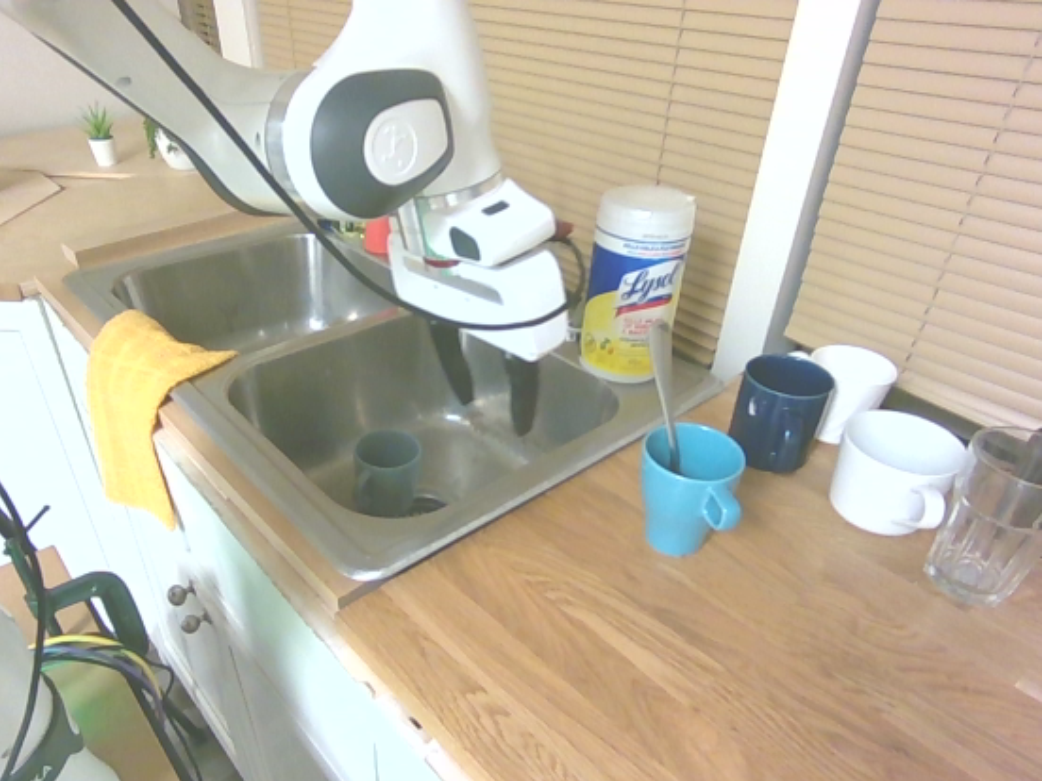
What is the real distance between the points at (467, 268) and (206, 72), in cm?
21.6
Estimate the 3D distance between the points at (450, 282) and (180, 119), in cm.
23.0
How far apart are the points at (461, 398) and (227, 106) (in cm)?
32.6
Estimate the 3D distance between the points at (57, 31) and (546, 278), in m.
0.33
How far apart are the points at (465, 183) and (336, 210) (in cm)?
10.8
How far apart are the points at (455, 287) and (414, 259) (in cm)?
6.2
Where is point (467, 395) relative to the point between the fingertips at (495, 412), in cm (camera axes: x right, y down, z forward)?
-2.5, -1.8, 2.6
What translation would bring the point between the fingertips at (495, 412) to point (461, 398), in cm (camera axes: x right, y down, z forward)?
-3.1, -1.4, 2.3
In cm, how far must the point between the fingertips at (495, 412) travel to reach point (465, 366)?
5.3
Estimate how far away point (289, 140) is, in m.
0.45
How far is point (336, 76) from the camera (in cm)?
43.8
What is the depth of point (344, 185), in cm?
45.0
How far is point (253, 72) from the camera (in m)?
0.50
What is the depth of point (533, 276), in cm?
52.8
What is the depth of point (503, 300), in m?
0.56
